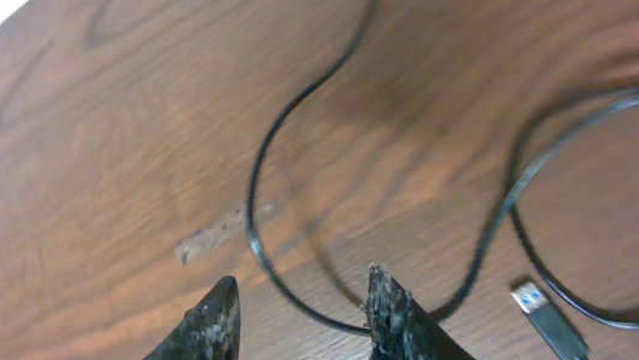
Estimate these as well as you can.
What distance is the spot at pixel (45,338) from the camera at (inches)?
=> 12 inches
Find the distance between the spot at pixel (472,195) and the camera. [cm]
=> 23 centimetres
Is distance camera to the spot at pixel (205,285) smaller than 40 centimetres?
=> yep
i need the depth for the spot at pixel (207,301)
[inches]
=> 3 inches
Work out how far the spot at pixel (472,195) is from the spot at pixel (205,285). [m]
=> 0.18 metres
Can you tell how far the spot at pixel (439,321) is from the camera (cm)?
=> 23 centimetres
